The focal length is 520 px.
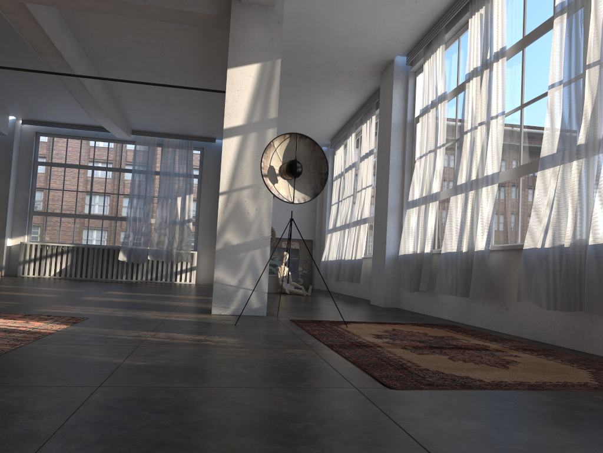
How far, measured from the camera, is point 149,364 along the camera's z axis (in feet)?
8.81

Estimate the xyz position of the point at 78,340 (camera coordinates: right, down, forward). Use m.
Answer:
(-1.58, 0.66, 3.36)

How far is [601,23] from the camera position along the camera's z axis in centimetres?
406

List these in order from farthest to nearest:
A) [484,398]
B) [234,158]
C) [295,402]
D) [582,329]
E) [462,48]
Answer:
1. [462,48]
2. [234,158]
3. [582,329]
4. [484,398]
5. [295,402]

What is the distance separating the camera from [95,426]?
64.6 inches

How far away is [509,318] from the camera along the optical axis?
509 centimetres

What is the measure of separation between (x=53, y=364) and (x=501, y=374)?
233 centimetres

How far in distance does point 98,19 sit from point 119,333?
18.6ft

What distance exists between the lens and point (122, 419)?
1733mm

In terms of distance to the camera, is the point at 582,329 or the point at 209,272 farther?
the point at 209,272

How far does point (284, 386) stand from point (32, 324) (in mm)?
2556

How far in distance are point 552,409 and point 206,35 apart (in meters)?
7.37

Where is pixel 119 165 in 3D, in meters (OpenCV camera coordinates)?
(-5.45, -1.93, 13.94)

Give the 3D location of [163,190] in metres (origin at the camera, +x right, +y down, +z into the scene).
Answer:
(-4.28, -1.27, 13.93)

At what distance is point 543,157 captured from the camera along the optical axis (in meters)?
4.53

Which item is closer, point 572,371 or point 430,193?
point 572,371

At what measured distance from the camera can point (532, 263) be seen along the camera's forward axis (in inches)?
173

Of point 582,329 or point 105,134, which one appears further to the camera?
point 105,134

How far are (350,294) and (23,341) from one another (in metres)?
8.72

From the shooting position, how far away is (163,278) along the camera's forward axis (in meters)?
13.7

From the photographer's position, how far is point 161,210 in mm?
13840

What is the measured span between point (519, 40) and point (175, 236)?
10.2 meters

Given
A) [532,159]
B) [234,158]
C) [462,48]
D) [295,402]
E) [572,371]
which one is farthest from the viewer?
[462,48]
